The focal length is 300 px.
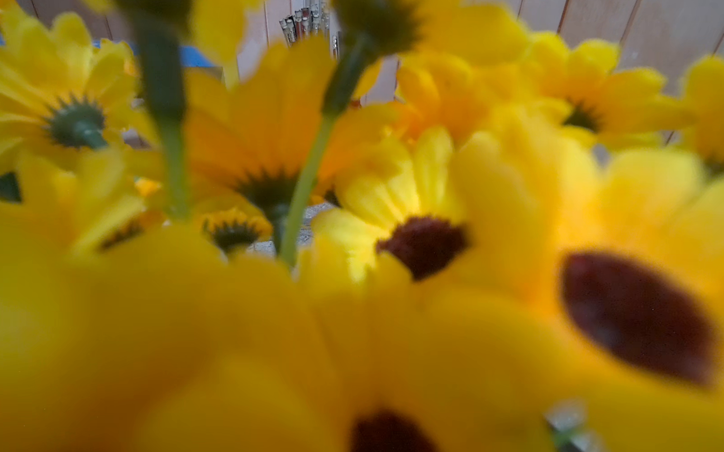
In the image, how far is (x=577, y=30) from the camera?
360 mm

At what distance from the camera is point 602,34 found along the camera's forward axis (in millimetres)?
346

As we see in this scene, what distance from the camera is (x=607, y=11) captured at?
0.339 m

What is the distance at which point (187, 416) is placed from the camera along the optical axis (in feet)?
0.175

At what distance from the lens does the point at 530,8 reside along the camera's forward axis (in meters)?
0.388

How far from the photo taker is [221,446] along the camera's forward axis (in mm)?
53

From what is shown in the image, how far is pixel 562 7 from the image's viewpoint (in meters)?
0.365

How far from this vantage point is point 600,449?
0.054m
